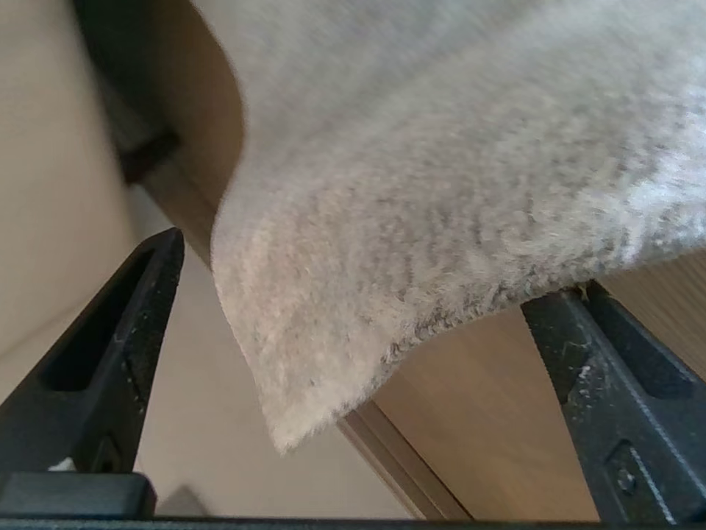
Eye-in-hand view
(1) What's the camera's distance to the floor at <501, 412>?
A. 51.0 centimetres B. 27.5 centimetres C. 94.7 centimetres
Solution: A. 51.0 centimetres
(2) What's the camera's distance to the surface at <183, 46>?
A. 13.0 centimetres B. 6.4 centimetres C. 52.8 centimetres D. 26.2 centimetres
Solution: C. 52.8 centimetres
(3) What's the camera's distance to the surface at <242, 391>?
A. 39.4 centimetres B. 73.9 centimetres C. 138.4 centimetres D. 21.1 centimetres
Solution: B. 73.9 centimetres
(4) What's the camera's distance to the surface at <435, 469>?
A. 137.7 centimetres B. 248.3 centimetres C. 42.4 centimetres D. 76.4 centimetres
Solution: D. 76.4 centimetres
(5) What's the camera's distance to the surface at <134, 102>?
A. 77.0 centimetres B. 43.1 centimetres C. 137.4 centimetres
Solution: A. 77.0 centimetres
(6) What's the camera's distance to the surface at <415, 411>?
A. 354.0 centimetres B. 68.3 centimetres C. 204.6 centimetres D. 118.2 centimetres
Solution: B. 68.3 centimetres
